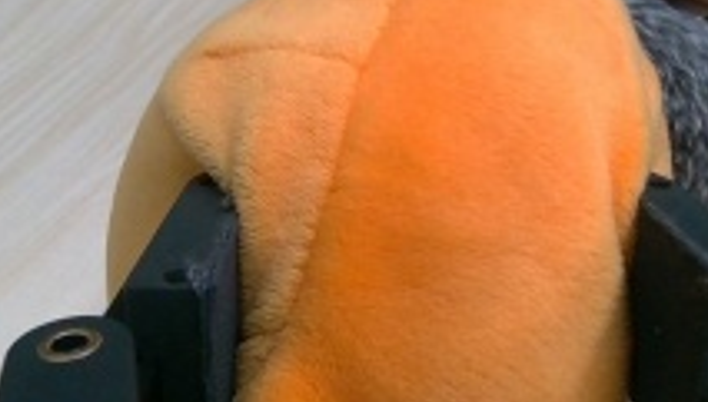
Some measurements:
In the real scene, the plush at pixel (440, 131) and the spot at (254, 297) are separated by 1 inch, point to point.
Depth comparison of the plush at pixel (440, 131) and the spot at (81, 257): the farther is the spot at (81, 257).
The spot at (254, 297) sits 3 inches from the camera.
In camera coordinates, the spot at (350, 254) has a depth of 3 inches.
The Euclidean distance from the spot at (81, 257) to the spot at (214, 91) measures 7 inches.
